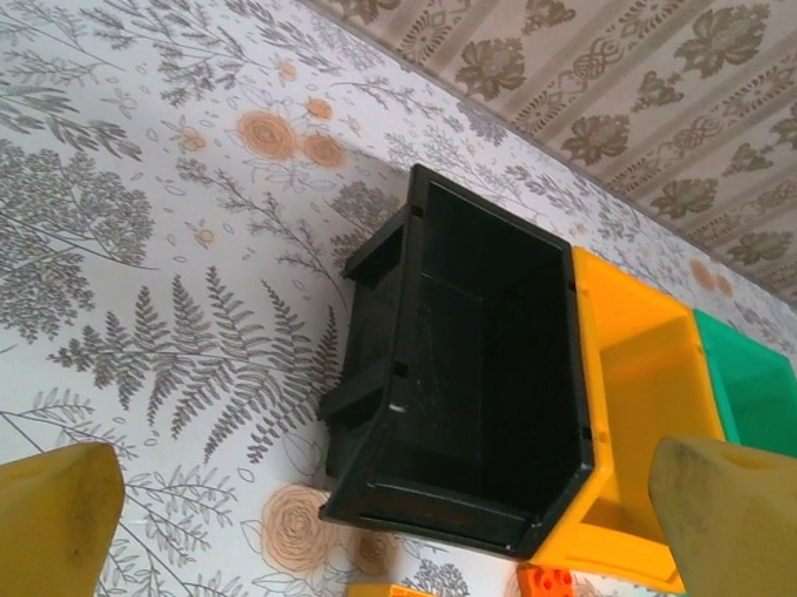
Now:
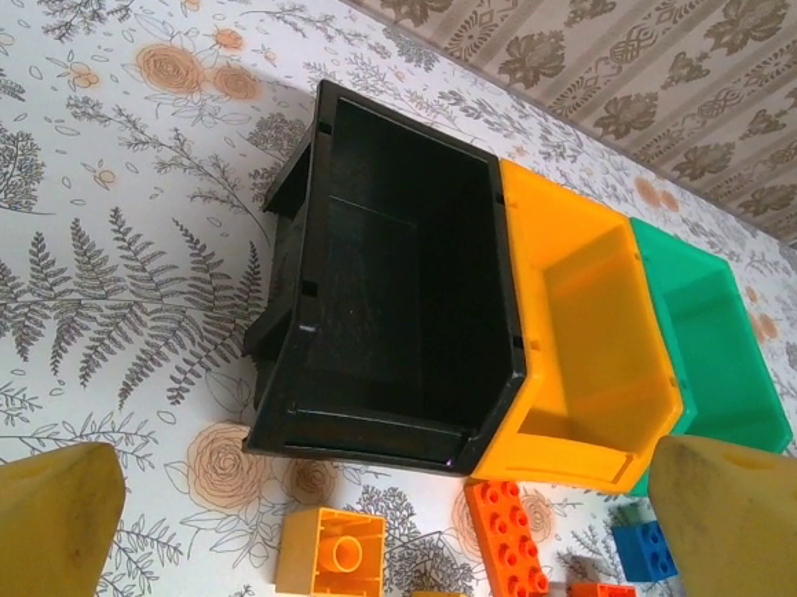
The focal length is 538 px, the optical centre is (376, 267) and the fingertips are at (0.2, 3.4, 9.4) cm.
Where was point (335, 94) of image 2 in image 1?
[427, 178]
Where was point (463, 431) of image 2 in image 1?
[526, 516]
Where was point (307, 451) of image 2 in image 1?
[379, 524]
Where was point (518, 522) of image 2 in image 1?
out of view
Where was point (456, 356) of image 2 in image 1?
[519, 438]
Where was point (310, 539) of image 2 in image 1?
out of view
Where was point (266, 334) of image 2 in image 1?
[348, 405]
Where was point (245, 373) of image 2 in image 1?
[319, 436]
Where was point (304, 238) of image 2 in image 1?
[397, 319]
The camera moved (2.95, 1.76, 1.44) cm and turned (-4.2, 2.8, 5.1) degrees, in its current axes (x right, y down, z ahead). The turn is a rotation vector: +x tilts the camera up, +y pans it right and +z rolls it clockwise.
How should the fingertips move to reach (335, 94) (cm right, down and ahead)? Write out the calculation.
In image 1: (427, 178)
Lens distortion: small
Corrected for the turn = (427, 178) rotated by (4.2, -2.8, -5.1) degrees = (391, 134)
Parallax in x = 391 - 335 = 56 px
Pixels from centre = 391 - 376 = 15 px
Depth = (focal length * move right - pixels from centre * move ahead) / parallax = (538 * 2.95 - 15 * 1.44) / 56 = (1587.1 - 21.6) / 56 = 1565.5 / 56 = 28.0 cm
Right of the camera = (x - centre x) * depth / focal length = (335 - 376) * 28.0 / 538 = -2.1 cm
Down from the camera = (y - centre y) * depth / focal length = (94 - 267) * 28.0 / 538 = -9.0 cm
From the fingertips = (right, down, depth) - fingertips = (-2.1, -9.0, 28.0) - (0.2, 3.4, 9.4) = (-2.3, -12.4, 18.6) cm
Is that point where the fingertips would close? no
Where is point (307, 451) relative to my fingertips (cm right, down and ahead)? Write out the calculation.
In image 1: (379, 524)
Lens distortion: small
Corrected for the turn = (379, 524) rotated by (4.2, -2.8, -5.1) degrees = (373, 477)
Parallax in x = 373 - 307 = 66 px
Pixels from centre = 373 - 376 = -3 px
Depth = (focal length * move right - pixels from centre * move ahead) / parallax = (538 * 2.95 - (-3) * 1.44) / 66 = (1587.1 - (-4.32)) / 66 = 1591.42 / 66 = 24.1 cm
Right of the camera = (x - centre x) * depth / focal length = (307 - 376) * 24.1 / 538 = -3.1 cm
Down from the camera = (y - centre y) * depth / focal length = (451 - 267) * 24.1 / 538 = 8.2 cm
From the fingertips = (right, down, depth) - fingertips = (-3.1, 8.2, 24.1) - (0.2, 3.4, 9.4) = (-3.3, 4.8, 14.7) cm
Is that point where the fingertips would close? no
